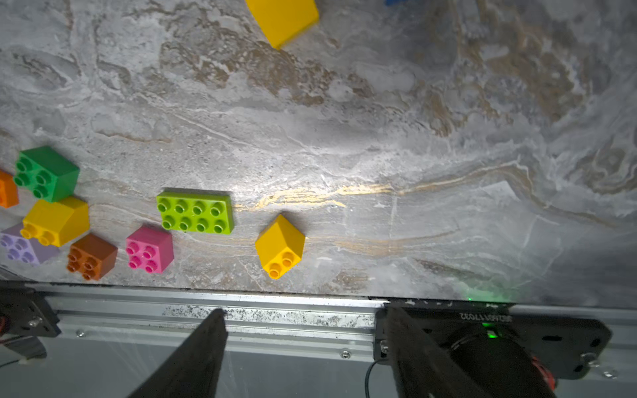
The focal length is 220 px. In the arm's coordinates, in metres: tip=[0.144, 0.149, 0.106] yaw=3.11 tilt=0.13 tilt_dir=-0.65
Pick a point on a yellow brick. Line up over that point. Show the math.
Yellow brick: at (279, 243)
Going straight down, the gripper lands at: (323, 209)
Gap right in the picture ~ -0.032 m
Gap up in the picture ~ -0.019 m
Picture right, in the arm's axes = (cos(yaw), sin(yaw)) = (cos(3.11), sin(3.11)) = (-1.000, 0.032)
Picture up, in the arm's axes = (-sin(yaw), cos(yaw)) = (-0.032, -1.000)
Move = gap right * picture right + gap up * picture up = -0.032 * (-1.000, 0.032) + (-0.019) * (-0.032, -1.000) = (0.033, 0.018) m
Goal = tip + move = (0.144, 0.149) + (0.033, 0.018) = (0.177, 0.167) m
Distance to move = sqrt(0.033**2 + 0.018**2) = 0.038 m
Lined up before moving (within 0.02 m)? 0.038 >= 0.02, so no
